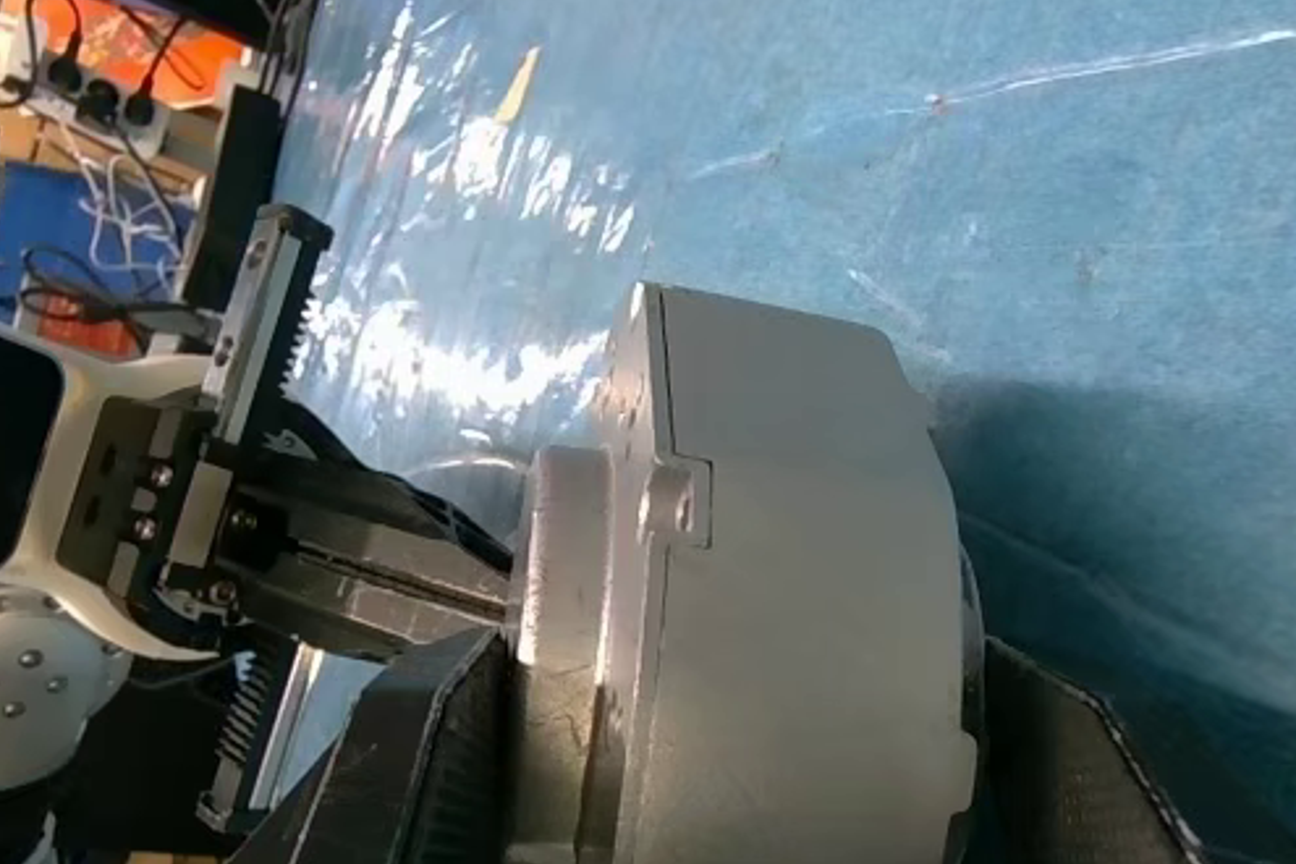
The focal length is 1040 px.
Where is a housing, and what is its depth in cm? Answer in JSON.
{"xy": [789, 710], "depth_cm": 7.9}
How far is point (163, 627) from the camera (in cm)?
18.2
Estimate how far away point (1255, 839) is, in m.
0.066
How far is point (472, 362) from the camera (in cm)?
28.6
